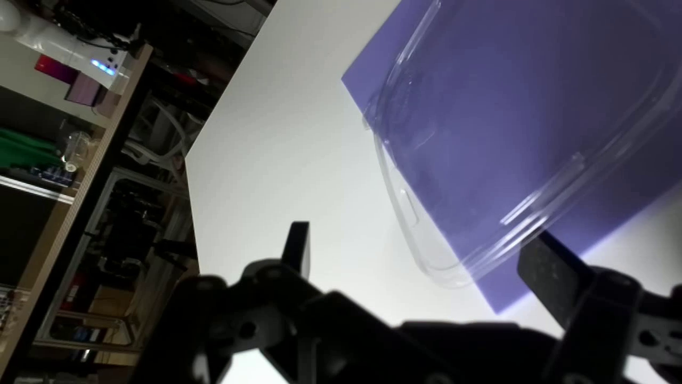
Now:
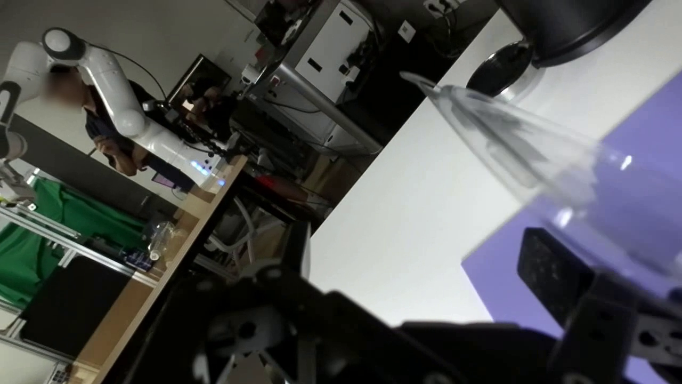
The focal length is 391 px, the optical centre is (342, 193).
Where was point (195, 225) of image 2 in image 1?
[107, 129]
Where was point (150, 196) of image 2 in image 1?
[68, 118]
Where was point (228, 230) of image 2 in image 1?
[159, 140]
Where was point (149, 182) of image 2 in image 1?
[62, 102]
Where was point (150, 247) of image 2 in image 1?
[64, 159]
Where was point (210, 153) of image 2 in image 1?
[112, 50]
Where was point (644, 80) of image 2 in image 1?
out of view
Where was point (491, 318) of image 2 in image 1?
[361, 121]
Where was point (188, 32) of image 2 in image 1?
out of view
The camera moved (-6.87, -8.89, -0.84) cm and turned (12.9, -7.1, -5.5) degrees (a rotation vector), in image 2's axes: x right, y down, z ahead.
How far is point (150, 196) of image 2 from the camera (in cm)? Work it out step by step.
Same point in image 1: (68, 118)
Lens distortion: small
Without the rotation = (68, 118) rotated by (-12.9, 7.1, 5.5) degrees = (143, 188)
Parallax in y = 188 - 196 = -8 px, too small to triangulate
Depth by eye: about 418.3 cm
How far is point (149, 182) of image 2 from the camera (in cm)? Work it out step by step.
Same point in image 1: (62, 102)
Lens distortion: small
Without the rotation = (62, 102) rotated by (-12.9, 7.1, 5.5) degrees = (142, 173)
Parallax in y = 173 - 182 = -9 px, too small to triangulate
Depth by eye: about 415.3 cm
